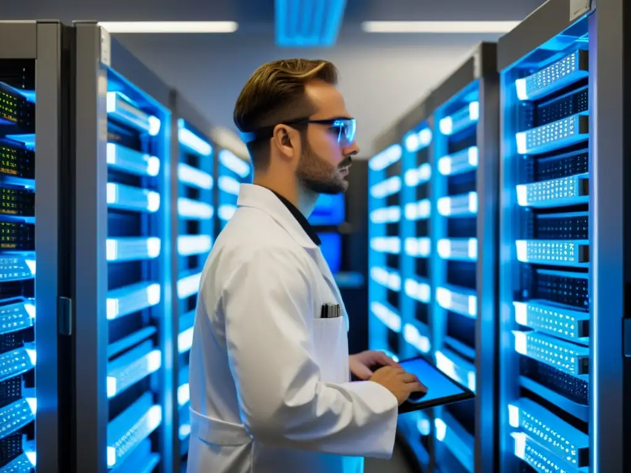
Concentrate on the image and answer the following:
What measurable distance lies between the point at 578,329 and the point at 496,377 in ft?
1.91

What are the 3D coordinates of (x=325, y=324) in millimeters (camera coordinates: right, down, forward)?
(23, 216, 1475)

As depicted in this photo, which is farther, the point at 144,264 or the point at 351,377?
the point at 144,264

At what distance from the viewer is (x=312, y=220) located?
5004mm

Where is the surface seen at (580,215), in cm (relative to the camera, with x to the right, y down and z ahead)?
(80, -6, 181)

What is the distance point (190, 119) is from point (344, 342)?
2075 mm

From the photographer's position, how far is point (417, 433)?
3566 mm

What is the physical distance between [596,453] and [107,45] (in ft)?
6.28

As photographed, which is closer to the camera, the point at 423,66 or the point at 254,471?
the point at 254,471

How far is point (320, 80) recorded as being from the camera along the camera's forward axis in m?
1.58

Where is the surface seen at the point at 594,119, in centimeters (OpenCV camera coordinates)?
(72, -30, 154)

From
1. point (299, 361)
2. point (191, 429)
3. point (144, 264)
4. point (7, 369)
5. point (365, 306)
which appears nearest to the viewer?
point (299, 361)

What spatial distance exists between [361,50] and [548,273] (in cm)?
366

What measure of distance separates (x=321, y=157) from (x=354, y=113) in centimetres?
378

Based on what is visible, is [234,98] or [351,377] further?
[234,98]

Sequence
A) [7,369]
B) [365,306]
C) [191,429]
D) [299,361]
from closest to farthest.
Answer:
[299,361]
[191,429]
[7,369]
[365,306]

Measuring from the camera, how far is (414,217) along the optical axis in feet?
11.6

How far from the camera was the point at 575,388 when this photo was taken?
1.86 meters

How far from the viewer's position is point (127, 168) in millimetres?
2371

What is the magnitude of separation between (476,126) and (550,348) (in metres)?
1.00

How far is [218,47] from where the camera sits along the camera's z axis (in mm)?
5160

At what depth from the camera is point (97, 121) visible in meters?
1.96

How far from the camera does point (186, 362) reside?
3580 millimetres
